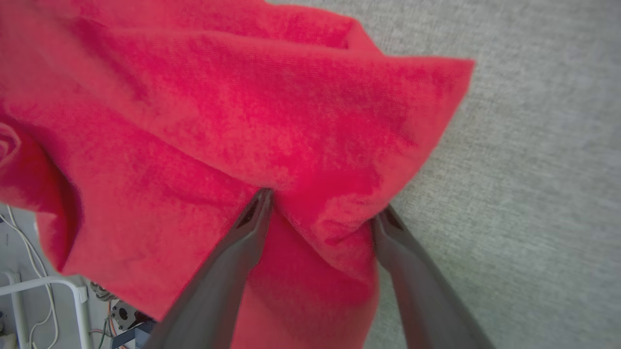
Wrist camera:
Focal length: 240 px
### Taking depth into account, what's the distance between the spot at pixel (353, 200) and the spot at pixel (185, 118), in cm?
That's roughly 8.2cm.

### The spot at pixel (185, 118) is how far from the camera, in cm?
The spot at pixel (185, 118) sits about 10.6cm away.

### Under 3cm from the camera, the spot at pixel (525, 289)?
No

